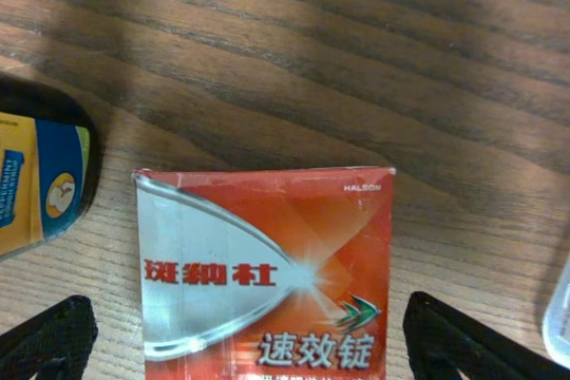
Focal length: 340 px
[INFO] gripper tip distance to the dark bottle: 70 mm
